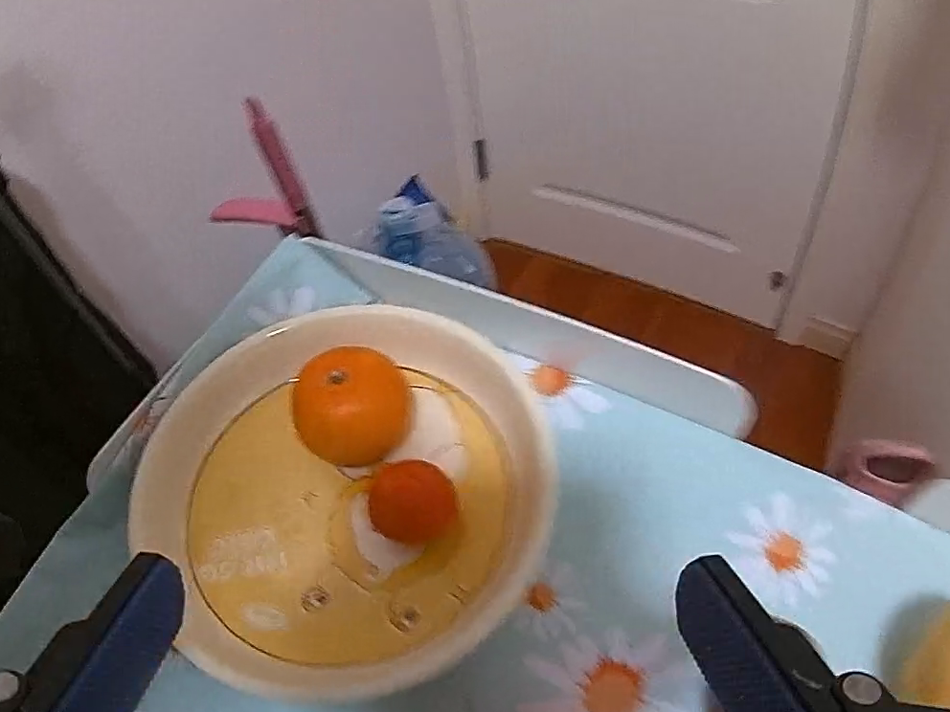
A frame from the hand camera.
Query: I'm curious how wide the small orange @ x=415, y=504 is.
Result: 0.038 meters
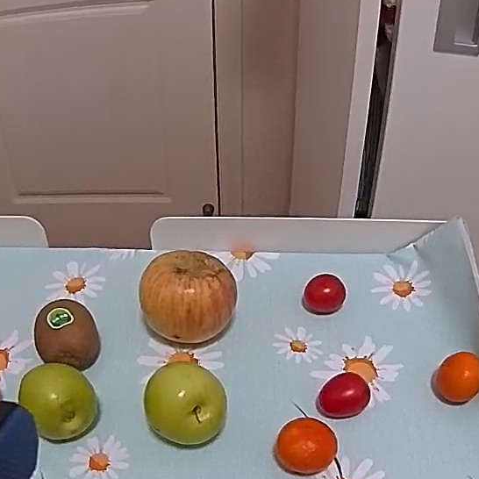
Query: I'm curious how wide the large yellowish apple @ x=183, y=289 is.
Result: 0.070 meters
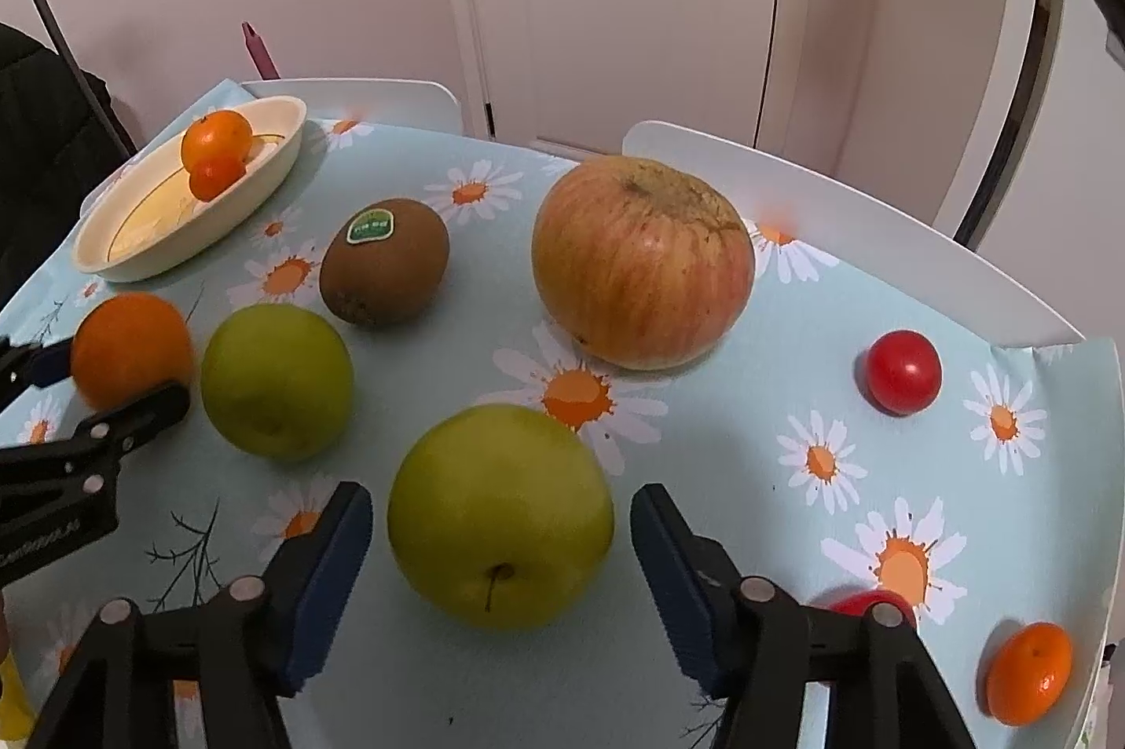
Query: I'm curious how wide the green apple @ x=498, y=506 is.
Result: 0.049 meters
